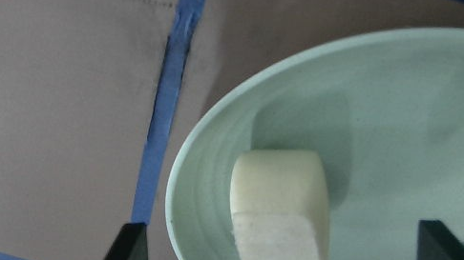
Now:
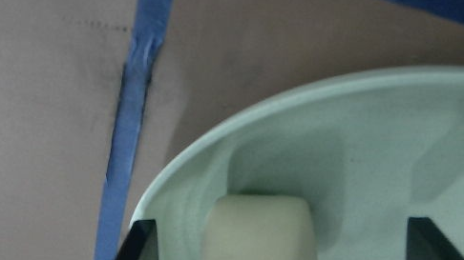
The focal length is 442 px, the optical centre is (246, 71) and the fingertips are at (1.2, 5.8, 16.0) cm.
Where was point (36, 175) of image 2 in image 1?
[87, 138]
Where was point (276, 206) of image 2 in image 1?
[294, 154]
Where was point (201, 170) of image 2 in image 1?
[230, 128]
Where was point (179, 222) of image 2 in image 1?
[209, 178]
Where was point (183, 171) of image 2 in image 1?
[216, 125]
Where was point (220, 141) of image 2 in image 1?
[248, 95]
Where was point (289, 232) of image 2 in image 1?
[306, 173]
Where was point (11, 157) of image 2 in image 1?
[67, 121]
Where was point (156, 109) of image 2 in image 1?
[192, 75]
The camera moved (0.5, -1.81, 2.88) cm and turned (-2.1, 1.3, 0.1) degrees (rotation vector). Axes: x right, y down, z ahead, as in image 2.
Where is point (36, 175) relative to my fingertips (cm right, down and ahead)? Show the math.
Same point in image 1: (87, 138)
Lens distortion: small
With the camera's turn undone = (87, 138) rotated by (2.1, -1.3, -0.1) degrees = (76, 122)
Shift in y = 122 - 175 = -53 px
Pixels from centre = 122 - 71 = 51 px
Depth = (focal length × move down - pixels from centre × move ahead) / shift = (442 × (-1.81) - 51 × 2.88) / (-53) = (-800.02 - 146.88) / (-53) = -946.9 / (-53) = 17.9 cm
Right of the camera = (x - centre x) × depth / focal length = (36 - 246) × 17.9 / 442 = -8.5 cm
Down from the camera = (y - centre y) × depth / focal length = (175 - 71) × 17.9 / 442 = 4.2 cm
Offset = (right, down, depth) - fingertips = (-8.5, 4.2, 17.9) - (1.2, 5.8, 16.0) = (-9.7, -1.6, 1.9) cm
If I closed now, would that point be between the fingertips? no
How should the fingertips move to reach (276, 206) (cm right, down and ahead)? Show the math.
Same point in image 1: (294, 154)
Lens distortion: small
With the camera's turn undone = (294, 154) rotated by (2.1, -1.3, -0.1) degrees = (284, 137)
Shift in y = 137 - 206 = -69 px
Pixels from centre = 137 - 71 = 66 px
Depth = (focal length × move down - pixels from centre × move ahead) / shift = (442 × (-1.81) - 66 × 2.88) / (-69) = (-800.02 - 190.08) / (-69) = -990.1 / (-69) = 14.3 cm
Right of the camera = (x - centre x) × depth / focal length = (276 - 246) × 14.3 / 442 = 1.0 cm
Down from the camera = (y - centre y) × depth / focal length = (206 - 71) × 14.3 / 442 = 4.4 cm
Offset = (right, down, depth) - fingertips = (1.0, 4.4, 14.3) - (1.2, 5.8, 16.0) = (-0.2, -1.4, -1.7) cm
If I closed now, would that point be between the fingertips? maybe
